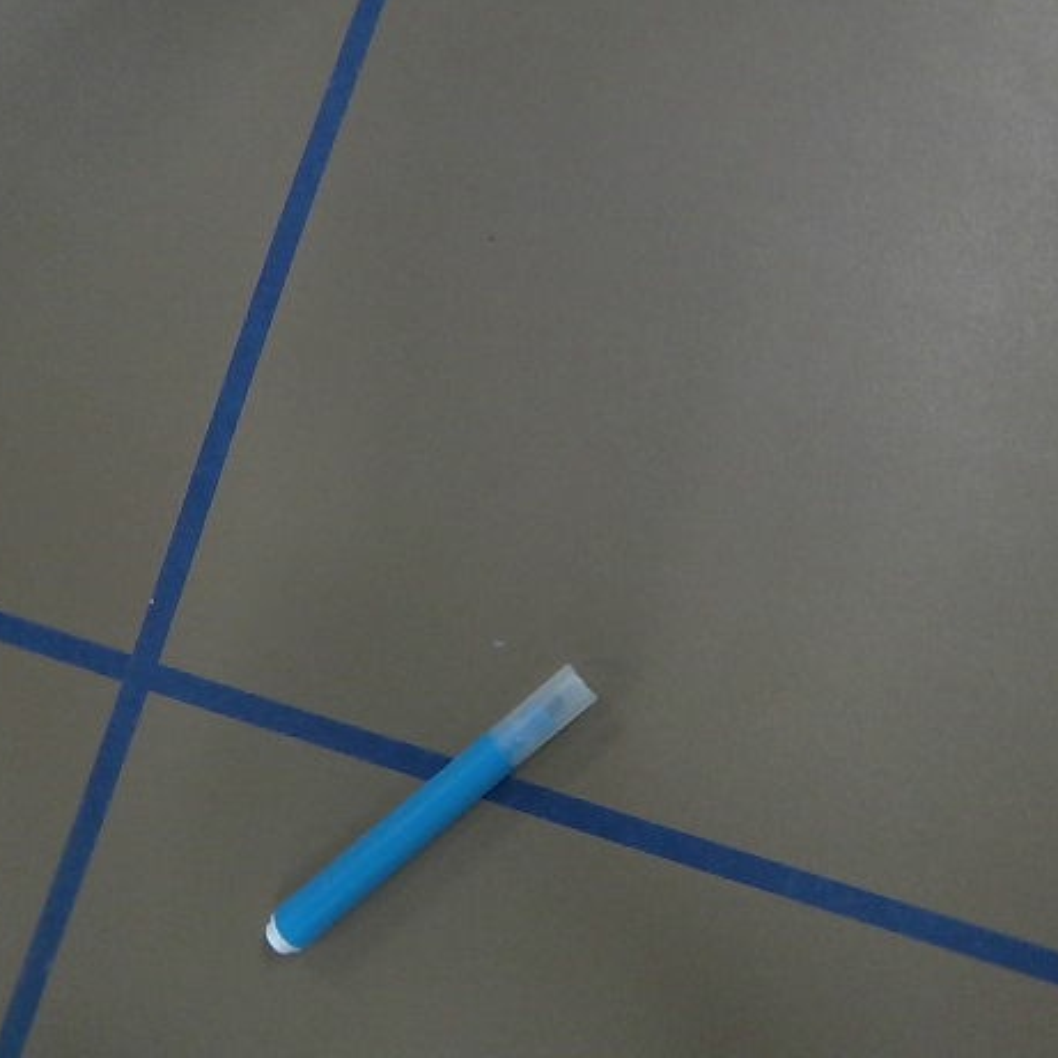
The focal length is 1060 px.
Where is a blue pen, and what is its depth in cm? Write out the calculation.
Location: (565, 696)
Edge pixels: (270, 945), (583, 682)
Apparent span = √((583 - 270)² + (945 - 682)²) = 409 px
Physical span ≈ 13.2 cm
Distance = focal length · physical span / apparent span = 1060 · 13.2 / 409 = 34.2 cm
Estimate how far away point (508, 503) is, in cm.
37.0
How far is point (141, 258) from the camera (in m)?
0.40
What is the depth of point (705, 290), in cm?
37.6
